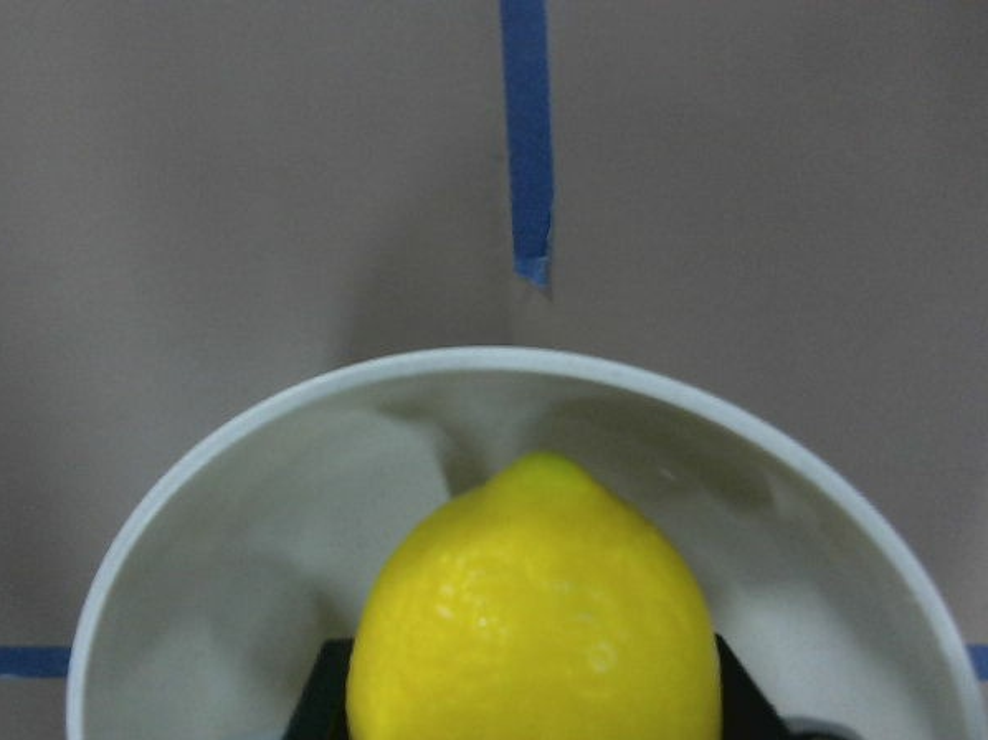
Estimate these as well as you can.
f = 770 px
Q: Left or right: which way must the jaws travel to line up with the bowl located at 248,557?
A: left
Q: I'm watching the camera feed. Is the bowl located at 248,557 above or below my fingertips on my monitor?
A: above
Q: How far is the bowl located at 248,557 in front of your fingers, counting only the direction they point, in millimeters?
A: around 8 millimeters
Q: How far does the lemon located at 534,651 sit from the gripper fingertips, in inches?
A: around 1.7 inches
